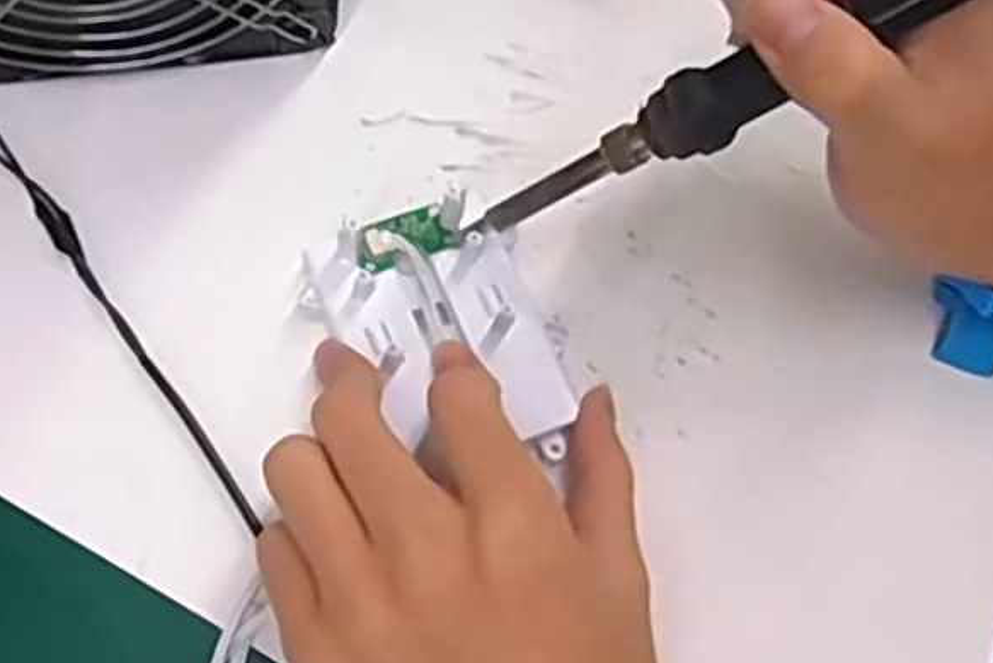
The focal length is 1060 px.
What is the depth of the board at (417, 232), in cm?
32.4
